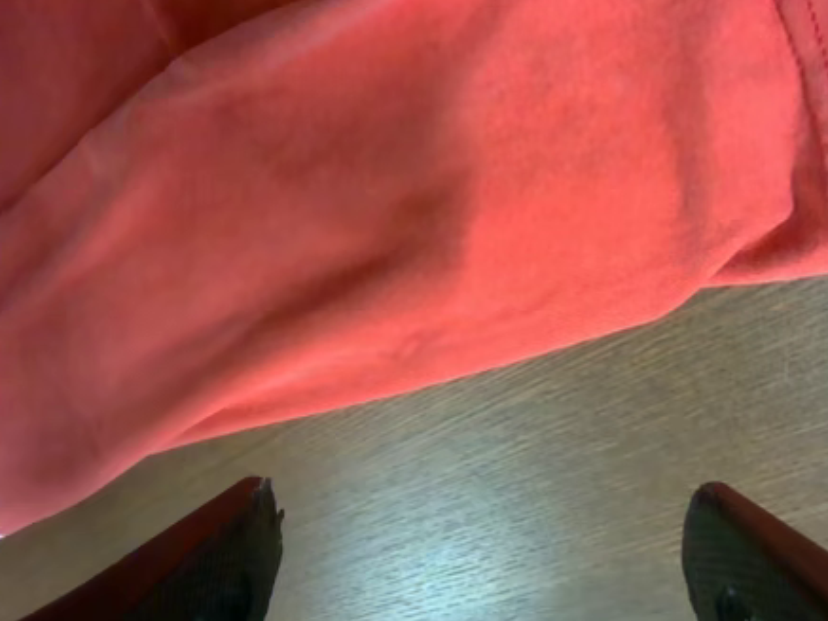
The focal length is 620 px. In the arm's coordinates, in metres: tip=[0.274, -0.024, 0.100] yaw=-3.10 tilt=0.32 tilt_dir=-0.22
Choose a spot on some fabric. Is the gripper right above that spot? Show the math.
Fabric: at (290, 180)
Going straight down, the gripper lands at: (585, 295)
Offset right in the image ~ -0.105 m
Offset up in the image ~ 0.026 m
Image right, in the arm's axes = (cos(yaw), sin(yaw)) = (cos(-3.10), sin(-3.10)) = (-0.999, -0.042)
Image up, in the arm's axes = (-sin(yaw), cos(yaw)) = (0.042, -0.999)
Move = offset right * image right + offset up * image up = -0.105 * (-0.999, -0.042) + 0.026 * (0.042, -0.999) = (0.106, -0.022) m
New position = tip + move = (0.274, -0.024) + (0.106, -0.022) = (0.380, -0.046) m
Length of the move = sqrt(0.106**2 + (-0.022)**2) = 0.108 m
Lined up (within 0.02 m)? 0.108 >= 0.02, so no
